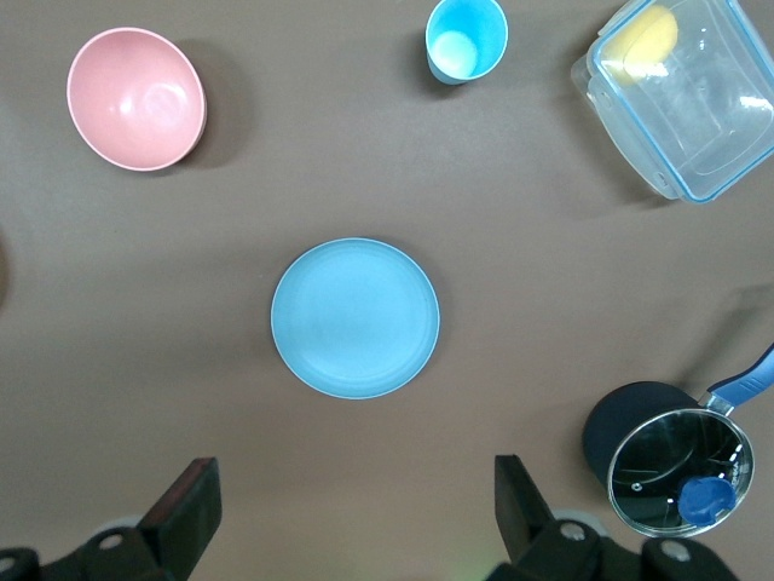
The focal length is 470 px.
### Width across the light blue plate, please. [cm] Digits only.
20.2

### What's the z-distance of the light blue plate from the camera (cm)? Digits only.
57.9

